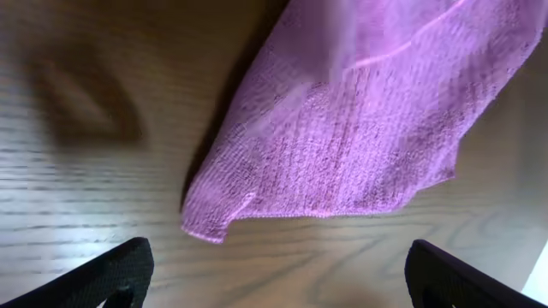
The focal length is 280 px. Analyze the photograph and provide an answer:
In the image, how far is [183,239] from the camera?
150 millimetres

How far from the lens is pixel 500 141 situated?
0.33m

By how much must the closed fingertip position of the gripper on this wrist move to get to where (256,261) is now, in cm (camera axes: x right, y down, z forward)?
(-1.2, 3.7, 8.7)

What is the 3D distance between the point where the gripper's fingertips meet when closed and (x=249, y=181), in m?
0.05

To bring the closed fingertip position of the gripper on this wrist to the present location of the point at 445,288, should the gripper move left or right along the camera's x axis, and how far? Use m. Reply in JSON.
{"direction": "right", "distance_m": 0.046}

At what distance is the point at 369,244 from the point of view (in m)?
0.25

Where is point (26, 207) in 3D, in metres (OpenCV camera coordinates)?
(-0.098, 0.021, 0.108)

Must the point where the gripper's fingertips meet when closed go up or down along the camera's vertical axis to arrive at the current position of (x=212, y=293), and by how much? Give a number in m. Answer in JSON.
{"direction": "down", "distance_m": 0.053}

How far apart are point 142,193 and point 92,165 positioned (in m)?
0.03

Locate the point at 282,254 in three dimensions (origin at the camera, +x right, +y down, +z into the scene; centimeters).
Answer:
(0.4, 7.0, 19.4)

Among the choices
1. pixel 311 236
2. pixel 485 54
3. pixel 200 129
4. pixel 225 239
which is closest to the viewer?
pixel 200 129

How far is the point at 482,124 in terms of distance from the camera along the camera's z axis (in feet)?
0.95

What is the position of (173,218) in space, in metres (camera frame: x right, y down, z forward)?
(-0.053, 0.033, 0.142)

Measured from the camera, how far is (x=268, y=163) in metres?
0.16

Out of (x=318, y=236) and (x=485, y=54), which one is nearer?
(x=318, y=236)

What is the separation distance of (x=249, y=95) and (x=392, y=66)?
108 millimetres

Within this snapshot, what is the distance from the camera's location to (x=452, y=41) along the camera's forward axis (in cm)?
21.1

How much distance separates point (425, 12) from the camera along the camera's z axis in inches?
7.03

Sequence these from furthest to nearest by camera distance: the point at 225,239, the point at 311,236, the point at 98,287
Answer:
the point at 311,236
the point at 225,239
the point at 98,287

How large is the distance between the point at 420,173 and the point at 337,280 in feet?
0.38

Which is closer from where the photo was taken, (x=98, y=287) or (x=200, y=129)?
(x=98, y=287)

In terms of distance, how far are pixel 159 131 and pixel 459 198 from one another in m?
0.34

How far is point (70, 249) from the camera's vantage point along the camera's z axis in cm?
12.2

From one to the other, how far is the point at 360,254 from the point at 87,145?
22.3 cm

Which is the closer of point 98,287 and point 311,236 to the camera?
point 98,287

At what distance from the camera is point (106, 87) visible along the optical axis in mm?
109

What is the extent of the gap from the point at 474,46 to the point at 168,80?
0.24 metres
